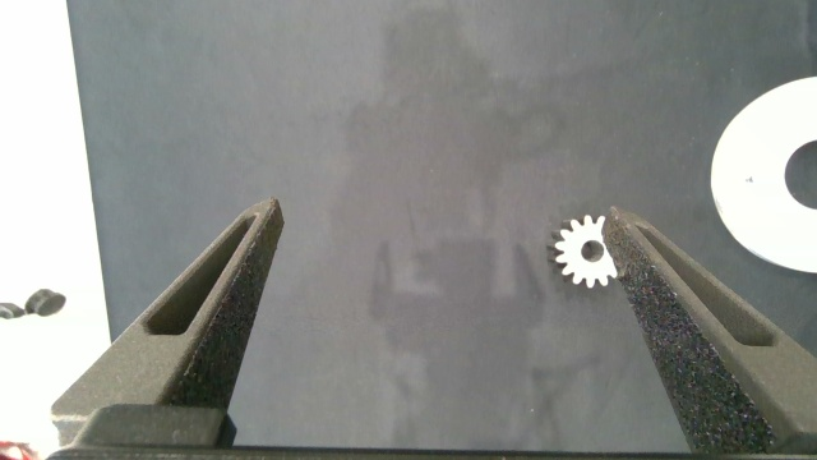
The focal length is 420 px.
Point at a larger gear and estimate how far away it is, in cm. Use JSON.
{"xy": [582, 256], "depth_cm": 31.7}
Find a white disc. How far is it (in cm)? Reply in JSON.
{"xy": [770, 222], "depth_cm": 29.9}
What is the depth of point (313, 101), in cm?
34.5
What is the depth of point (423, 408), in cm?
33.4
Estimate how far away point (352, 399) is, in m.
0.341
